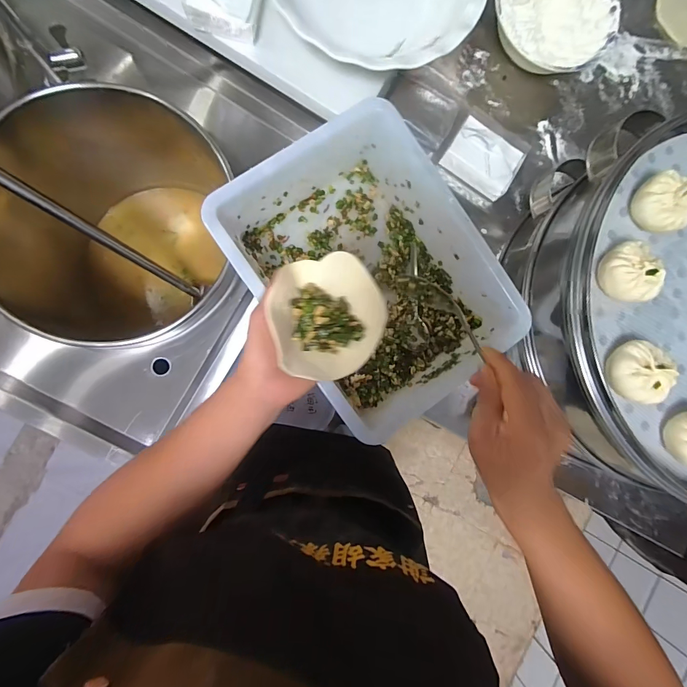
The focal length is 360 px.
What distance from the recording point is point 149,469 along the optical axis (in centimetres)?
30.8

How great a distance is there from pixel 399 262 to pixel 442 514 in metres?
1.131

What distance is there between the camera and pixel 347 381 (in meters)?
0.495

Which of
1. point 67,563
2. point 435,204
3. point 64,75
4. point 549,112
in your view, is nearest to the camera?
point 67,563

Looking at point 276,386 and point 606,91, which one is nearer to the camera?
point 276,386

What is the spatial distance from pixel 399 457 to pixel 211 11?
4.155 feet

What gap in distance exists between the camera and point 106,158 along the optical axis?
0.590m

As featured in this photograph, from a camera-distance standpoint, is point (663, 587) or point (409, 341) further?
point (663, 587)

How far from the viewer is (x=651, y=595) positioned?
3.545 ft

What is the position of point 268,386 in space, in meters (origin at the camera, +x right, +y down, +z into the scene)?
(-0.070, 0.040, 0.340)

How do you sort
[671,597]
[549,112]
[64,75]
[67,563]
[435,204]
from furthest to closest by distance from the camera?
[671,597], [549,112], [64,75], [435,204], [67,563]

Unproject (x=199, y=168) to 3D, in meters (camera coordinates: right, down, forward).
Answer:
(-0.257, -0.311, 0.649)

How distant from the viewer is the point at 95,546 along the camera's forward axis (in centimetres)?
27.0

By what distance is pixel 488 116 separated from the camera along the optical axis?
0.570 m

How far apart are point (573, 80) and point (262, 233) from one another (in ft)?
1.908

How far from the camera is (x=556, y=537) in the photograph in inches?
11.46

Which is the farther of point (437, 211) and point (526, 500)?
point (437, 211)

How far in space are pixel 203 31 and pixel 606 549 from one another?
171.2cm

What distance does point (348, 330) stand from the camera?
0.355 m

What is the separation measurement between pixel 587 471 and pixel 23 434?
151.7 cm

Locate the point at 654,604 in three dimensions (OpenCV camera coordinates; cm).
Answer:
(91.2, 76.5, 106.7)

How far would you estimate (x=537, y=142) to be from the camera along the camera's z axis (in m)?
0.604

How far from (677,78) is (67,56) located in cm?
98.1
